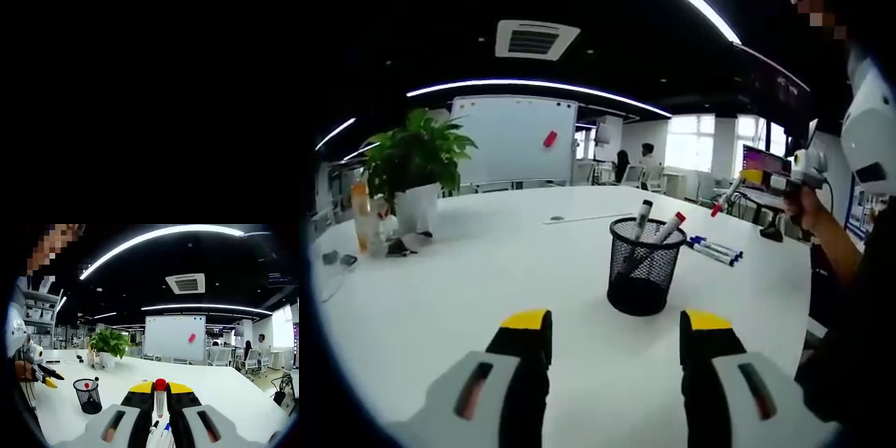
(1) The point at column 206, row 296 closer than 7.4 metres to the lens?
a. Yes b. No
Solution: a
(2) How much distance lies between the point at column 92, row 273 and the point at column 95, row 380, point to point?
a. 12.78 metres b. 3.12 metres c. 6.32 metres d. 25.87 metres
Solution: b
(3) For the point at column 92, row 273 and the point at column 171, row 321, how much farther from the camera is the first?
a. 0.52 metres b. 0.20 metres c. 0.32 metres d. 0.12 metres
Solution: a
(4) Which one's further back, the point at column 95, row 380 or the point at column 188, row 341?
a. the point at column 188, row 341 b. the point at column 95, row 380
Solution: a
